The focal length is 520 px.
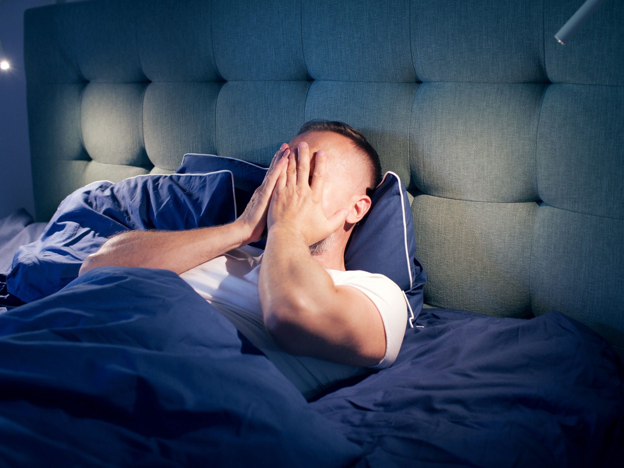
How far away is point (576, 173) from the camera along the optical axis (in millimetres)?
1053

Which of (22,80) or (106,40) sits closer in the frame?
(106,40)

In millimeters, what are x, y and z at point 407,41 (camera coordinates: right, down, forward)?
(232, -467, 1252)

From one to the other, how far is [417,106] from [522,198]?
33 cm

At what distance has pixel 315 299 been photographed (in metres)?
0.94

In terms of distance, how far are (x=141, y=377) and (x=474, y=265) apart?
2.65 ft

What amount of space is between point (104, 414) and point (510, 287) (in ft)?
2.92

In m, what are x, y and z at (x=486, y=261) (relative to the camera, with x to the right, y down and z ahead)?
(0.40, 0.06, 1.20)

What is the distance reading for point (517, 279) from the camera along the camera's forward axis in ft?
3.83

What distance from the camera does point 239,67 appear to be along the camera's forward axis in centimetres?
160

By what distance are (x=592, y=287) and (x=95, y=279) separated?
38.5 inches

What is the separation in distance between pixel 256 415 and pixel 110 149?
5.14 feet

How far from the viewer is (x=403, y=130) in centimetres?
130

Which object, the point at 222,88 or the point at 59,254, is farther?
the point at 222,88

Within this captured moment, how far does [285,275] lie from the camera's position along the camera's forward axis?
102 cm

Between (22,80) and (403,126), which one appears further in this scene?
(22,80)

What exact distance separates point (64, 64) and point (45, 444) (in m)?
1.90

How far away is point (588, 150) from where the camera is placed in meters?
1.03

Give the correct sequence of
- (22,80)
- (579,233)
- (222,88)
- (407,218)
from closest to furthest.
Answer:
(579,233) < (407,218) < (222,88) < (22,80)

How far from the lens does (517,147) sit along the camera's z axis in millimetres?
1133

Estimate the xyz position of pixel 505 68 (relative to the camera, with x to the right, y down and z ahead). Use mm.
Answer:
(423, -362, 1133)

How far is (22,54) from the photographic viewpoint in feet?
9.00

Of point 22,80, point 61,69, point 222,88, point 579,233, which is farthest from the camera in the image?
point 22,80
